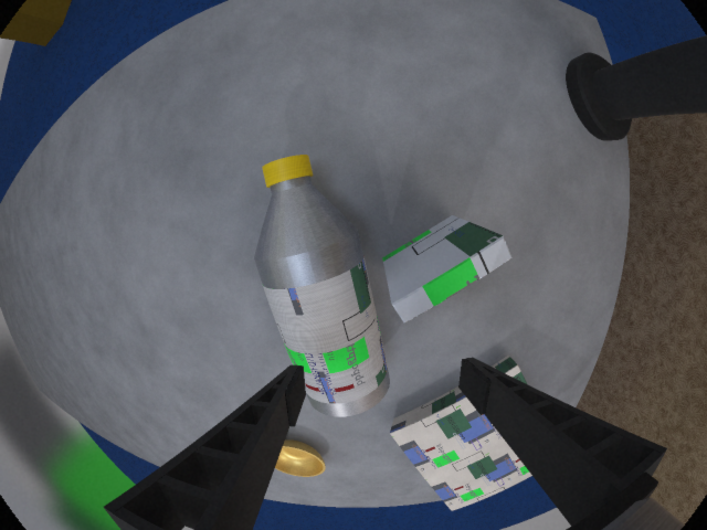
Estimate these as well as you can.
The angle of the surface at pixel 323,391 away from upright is 75 deg.
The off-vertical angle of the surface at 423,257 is 0 deg.
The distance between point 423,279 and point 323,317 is 5.8 centimeters.
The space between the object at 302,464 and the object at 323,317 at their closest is 12.0 centimeters.
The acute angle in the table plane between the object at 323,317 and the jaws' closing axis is 78 deg.
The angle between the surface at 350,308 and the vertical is 49 deg.
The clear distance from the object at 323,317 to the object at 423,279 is 1.1 centimeters.
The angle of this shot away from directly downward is 17 deg.
